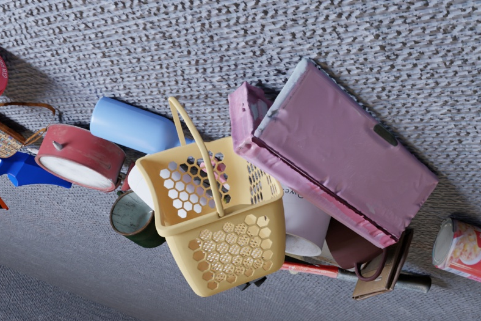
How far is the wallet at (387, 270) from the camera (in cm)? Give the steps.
Edges: (412, 228), (353, 298)
Actual size across the view ~ 13.5 cm
Size in pixels = sqrt((412 - 353)**2 + (298 - 228)**2) = 92 px
Focal length ~ 560 px
Distance = focal length * actual size / size in pixels = 560 * 13.5 / 92 = 82.2 cm
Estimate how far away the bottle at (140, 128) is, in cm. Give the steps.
Edges: (91, 113), (179, 144)
Actual size across the view ~ 11.2 cm
Size in pixels = sqrt((179 - 91)**2 + (144 - 113)**2) = 93 px
Distance = focal length * actual size / size in pixels = 560 * 11.2 / 93 = 67.4 cm
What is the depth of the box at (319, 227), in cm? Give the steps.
Edges: (283, 189), (378, 254)
Actual size across the view ~ 17.3 cm
Size in pixels = sqrt((378 - 283)**2 + (254 - 189)**2) = 115 px
Distance = focal length * actual size / size in pixels = 560 * 17.3 / 115 = 84.2 cm
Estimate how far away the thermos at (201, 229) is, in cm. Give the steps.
Edges: (192, 144), (241, 284)
Actual size across the view ~ 19.9 cm
Size in pixels = sqrt((241 - 192)**2 + (284 - 144)**2) = 148 px
Distance = focal length * actual size / size in pixels = 560 * 19.9 / 148 = 75.3 cm
